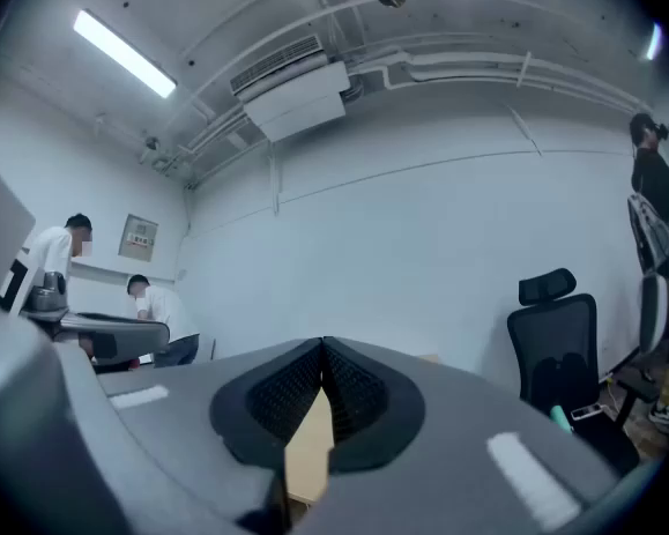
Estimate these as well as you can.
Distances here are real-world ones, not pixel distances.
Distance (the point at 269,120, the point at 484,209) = 2.1 meters
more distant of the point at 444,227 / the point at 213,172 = The point at 213,172
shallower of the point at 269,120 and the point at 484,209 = The point at 484,209
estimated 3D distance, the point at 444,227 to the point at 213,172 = 3.1 meters
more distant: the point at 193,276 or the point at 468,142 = The point at 193,276
